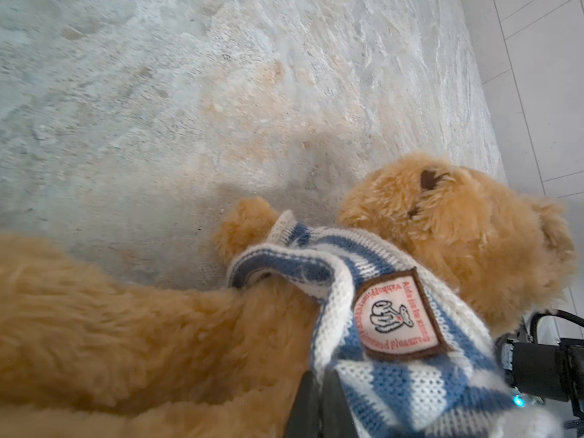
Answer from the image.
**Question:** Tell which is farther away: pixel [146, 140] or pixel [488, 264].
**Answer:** pixel [146, 140]

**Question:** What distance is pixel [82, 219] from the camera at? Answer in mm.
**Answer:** 148

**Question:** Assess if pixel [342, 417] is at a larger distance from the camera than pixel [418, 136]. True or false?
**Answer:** False.

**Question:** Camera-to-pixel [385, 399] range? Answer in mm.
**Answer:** 87

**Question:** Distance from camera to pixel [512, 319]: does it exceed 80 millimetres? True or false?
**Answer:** True.

